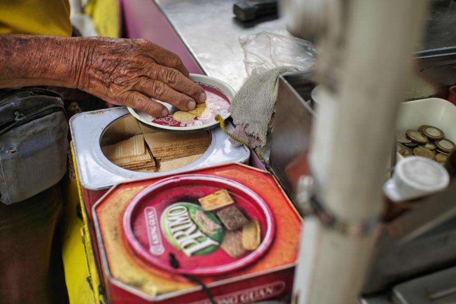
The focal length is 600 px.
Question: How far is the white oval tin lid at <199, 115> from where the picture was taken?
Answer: 82.3 centimetres

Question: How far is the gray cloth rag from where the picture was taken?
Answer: 75.9 centimetres

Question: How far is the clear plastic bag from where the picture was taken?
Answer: 100.7 centimetres

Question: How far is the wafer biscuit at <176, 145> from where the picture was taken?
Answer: 81.3 centimetres

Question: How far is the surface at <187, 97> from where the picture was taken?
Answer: 83.7 centimetres

